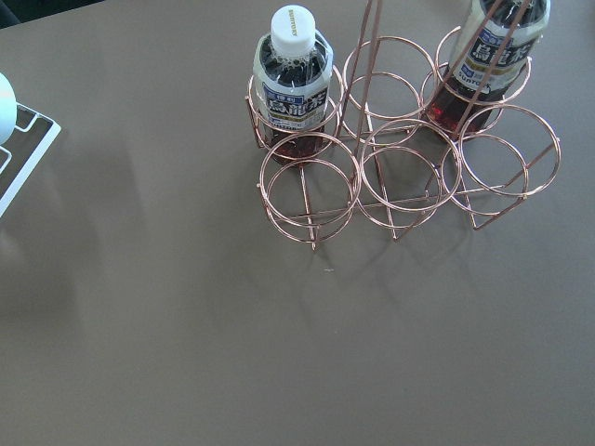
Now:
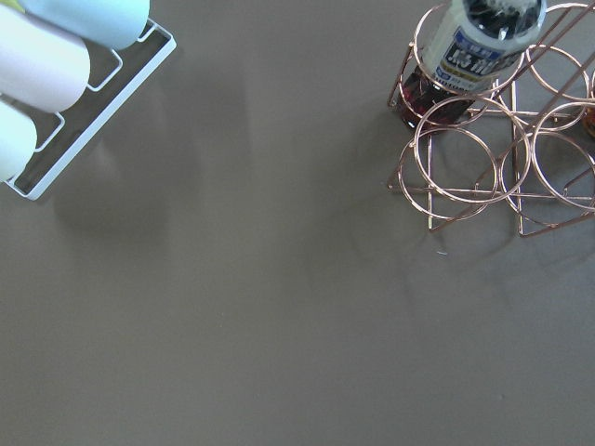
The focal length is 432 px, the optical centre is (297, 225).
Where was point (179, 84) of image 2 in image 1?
[68, 163]
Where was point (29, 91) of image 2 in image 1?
out of view
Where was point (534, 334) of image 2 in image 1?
[422, 327]
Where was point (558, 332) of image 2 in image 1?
[443, 319]
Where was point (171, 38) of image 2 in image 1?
[54, 123]
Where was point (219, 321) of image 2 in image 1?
[135, 374]
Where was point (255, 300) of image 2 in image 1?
[165, 348]
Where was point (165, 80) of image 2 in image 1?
[54, 162]
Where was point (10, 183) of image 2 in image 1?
out of view
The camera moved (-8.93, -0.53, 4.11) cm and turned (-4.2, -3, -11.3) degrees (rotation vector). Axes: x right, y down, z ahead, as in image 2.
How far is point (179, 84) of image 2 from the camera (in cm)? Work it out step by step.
In image 1: (68, 163)
Lens distortion: small
Corrected for the turn = (68, 163) rotated by (4.2, 3, 11.3) degrees = (112, 91)
Parallax in x = 112 - 179 = -67 px
Pixels from centre = 112 - 297 = -185 px
Depth = (focal length * move right - pixels from centre * move ahead) / parallax = (432 * (-8.93) - (-185) * 4.11) / (-67) = (-3857.76 - (-760.35)) / (-67) = -3097.41 / (-67) = 46.2 cm
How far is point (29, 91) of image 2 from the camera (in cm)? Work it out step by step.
In image 1: out of view, so can't triangulate
Depth: about 33.8 cm
